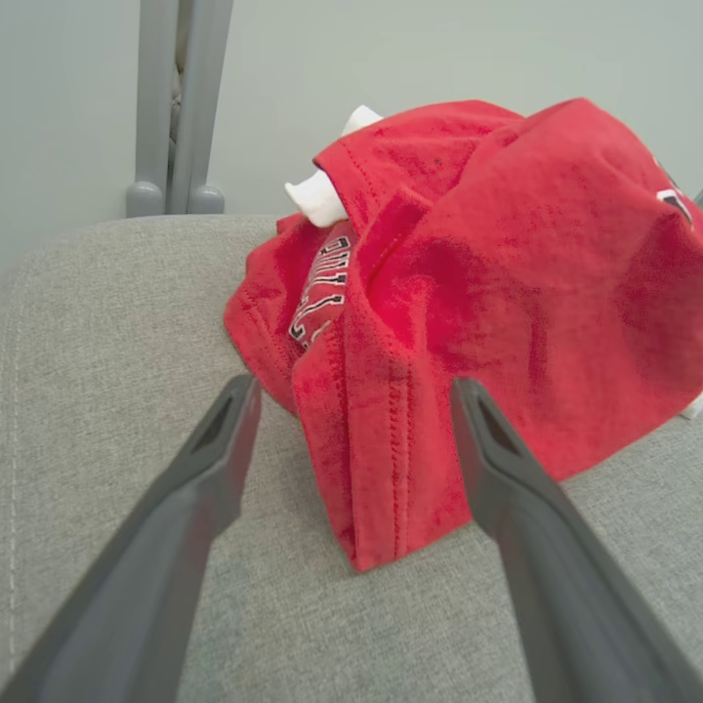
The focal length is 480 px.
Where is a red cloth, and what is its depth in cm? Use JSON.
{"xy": [552, 281], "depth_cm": 13.4}
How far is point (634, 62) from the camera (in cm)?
63.5
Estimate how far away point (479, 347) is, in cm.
14.0
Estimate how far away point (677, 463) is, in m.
0.221
